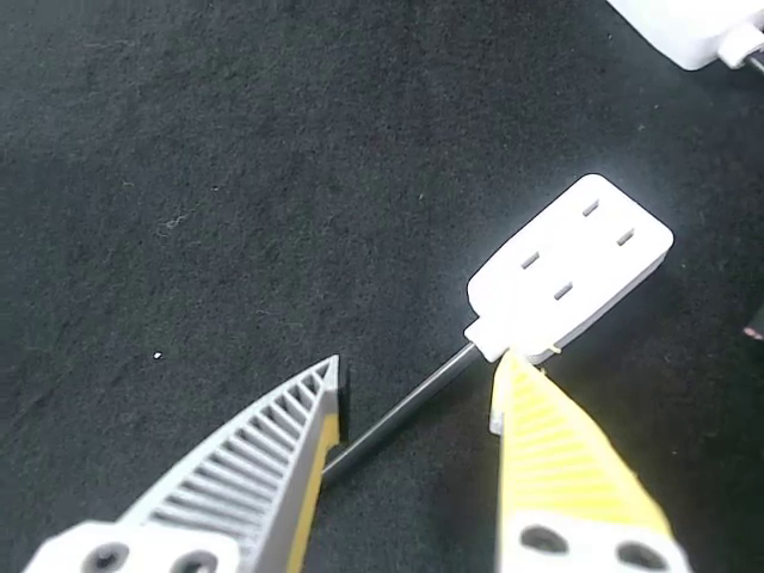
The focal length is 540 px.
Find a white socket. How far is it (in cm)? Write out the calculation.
Pixel: (571, 264)
Opposite edges: (477, 344), (639, 205)
Apparent size = sqrt((639 - 477)^2 + (344 - 205)^2) = 213 px
Actual size ≈ 5.6 cm
Distance = focal length * actual size / apparent size = 540 * 5.6 / 213 = 14.2 cm
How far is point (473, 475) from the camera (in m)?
0.149
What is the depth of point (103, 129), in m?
0.226
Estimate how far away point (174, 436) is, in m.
0.174
